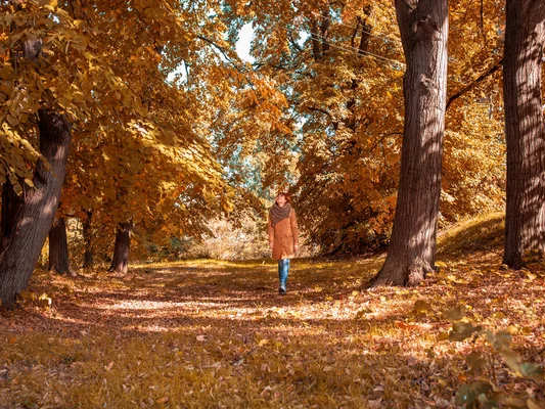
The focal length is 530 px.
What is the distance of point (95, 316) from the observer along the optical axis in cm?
819

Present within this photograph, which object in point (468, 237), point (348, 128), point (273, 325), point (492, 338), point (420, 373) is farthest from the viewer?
point (348, 128)

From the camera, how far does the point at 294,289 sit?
35.1 feet

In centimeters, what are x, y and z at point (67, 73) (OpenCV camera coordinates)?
(-246, -158, 637)

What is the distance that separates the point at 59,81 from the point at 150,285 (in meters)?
8.25

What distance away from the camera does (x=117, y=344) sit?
5775mm

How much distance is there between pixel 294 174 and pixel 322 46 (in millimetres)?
10568

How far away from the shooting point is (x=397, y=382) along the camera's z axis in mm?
3734

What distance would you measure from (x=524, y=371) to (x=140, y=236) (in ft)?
63.9

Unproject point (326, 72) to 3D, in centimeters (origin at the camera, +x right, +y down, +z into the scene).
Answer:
(205, -501, 1984)

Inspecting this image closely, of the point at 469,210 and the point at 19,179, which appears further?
the point at 469,210

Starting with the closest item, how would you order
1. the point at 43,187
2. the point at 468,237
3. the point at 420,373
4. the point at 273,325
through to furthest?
the point at 420,373, the point at 273,325, the point at 43,187, the point at 468,237

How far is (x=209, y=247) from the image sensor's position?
1714 inches

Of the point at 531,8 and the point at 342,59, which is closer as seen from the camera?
the point at 531,8

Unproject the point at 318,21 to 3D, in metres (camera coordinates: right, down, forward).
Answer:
(1.85, -7.33, 21.08)

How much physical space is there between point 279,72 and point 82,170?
12817 millimetres

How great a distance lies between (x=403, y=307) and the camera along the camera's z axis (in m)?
6.64

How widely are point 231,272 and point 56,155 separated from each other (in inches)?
389

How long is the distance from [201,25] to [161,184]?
246 inches

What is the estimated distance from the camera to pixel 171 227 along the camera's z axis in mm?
9928

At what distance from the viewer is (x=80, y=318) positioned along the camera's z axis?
25.9ft

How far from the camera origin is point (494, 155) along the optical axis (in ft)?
74.5

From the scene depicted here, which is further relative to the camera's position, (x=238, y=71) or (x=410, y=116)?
(x=238, y=71)
